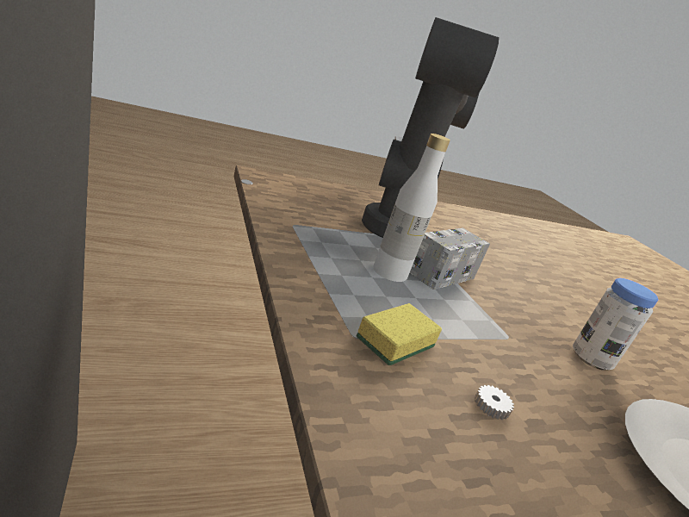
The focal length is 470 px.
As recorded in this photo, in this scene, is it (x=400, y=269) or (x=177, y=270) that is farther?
(x=177, y=270)

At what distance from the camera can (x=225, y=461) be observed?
4.583 feet

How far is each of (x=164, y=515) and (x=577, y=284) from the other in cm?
115.8

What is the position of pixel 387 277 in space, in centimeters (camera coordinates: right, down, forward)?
(7.0, 3.1, 74.9)

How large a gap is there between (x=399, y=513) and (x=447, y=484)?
0.205ft

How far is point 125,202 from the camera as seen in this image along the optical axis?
2.684m

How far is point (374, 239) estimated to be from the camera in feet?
2.885

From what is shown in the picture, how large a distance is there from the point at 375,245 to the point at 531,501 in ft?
1.670

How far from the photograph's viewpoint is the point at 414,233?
714 mm

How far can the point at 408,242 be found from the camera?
2.363 feet

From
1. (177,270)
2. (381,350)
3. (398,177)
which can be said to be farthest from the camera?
(177,270)

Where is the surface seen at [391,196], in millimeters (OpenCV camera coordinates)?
(90, -118, 892)

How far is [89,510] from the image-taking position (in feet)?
3.833

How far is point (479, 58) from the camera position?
2.223 feet

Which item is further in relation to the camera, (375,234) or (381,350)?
(375,234)

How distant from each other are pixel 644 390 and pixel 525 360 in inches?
7.28

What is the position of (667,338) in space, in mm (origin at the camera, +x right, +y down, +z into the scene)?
(595, 147, 860)

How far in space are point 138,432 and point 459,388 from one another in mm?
1193

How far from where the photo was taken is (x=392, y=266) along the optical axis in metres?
0.740

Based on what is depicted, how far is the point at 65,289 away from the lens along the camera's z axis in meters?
0.861

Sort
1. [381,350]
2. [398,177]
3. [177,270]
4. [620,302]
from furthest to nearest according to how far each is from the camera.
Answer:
1. [177,270]
2. [398,177]
3. [620,302]
4. [381,350]

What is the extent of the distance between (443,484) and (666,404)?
388 millimetres

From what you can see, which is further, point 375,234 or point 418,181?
point 375,234
